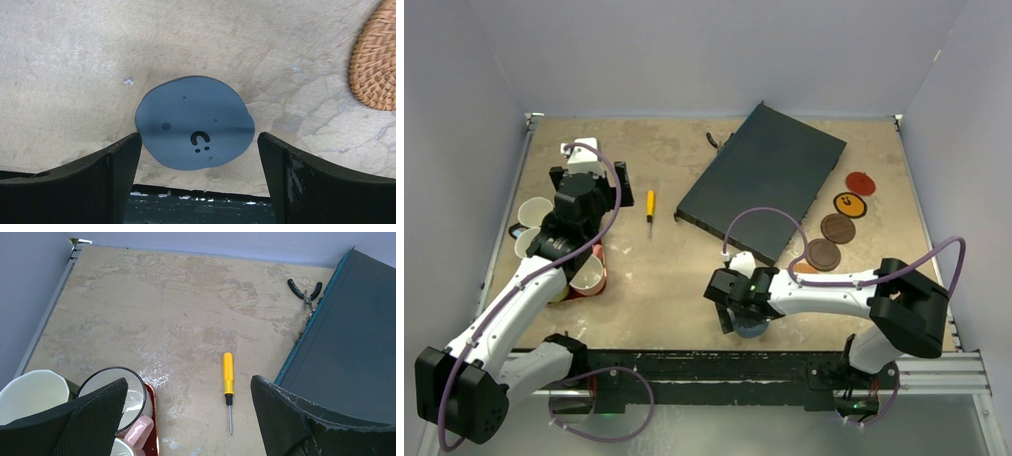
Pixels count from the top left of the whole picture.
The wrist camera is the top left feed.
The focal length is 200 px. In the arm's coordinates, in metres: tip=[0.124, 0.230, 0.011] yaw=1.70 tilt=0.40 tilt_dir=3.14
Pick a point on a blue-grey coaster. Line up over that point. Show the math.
Blue-grey coaster: pixel (195, 122)
Where the gripper would land: (199, 135)
Gap right in the image ≈ -0.004 m
Gap up in the image ≈ 0.012 m
Image right, in the arm's axes = (cos(yaw), sin(yaw)) = (cos(1.70), sin(1.70)) = (-0.129, 0.992)
Image up, in the arm's axes = (-sin(yaw), cos(yaw)) = (-0.992, -0.129)
Move = gap right × image right + gap up × image up = -0.004 × (-0.129, 0.992) + 0.012 × (-0.992, -0.129) = (-0.011, -0.006) m
New position = tip + move = (0.124, 0.230) + (-0.011, -0.006) = (0.113, 0.224) m
Distance to move = √((-0.011)² + (-0.006)²) = 0.013 m
Lined up before the move (within 0.02 m)? 0.013 < 0.02, so yes
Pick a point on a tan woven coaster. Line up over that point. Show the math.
Tan woven coaster: pixel (376, 70)
Where the gripper would land: (199, 135)
Gap right in the image ≈ 0.119 m
Gap up in the image ≈ 0.047 m
Image right, in the arm's axes = (cos(yaw), sin(yaw)) = (cos(1.70), sin(1.70)) = (-0.129, 0.992)
Image up, in the arm's axes = (-sin(yaw), cos(yaw)) = (-0.992, -0.129)
Move = gap right × image right + gap up × image up = 0.119 × (-0.129, 0.992) + 0.047 × (-0.992, -0.129) = (-0.062, 0.112) m
New position = tip + move = (0.124, 0.230) + (-0.062, 0.112) = (0.062, 0.342) m
Distance to move = √((-0.062)² + 0.112²) = 0.128 m
Lined up before the move (within 0.02 m)? 0.128 ≥ 0.02, so no
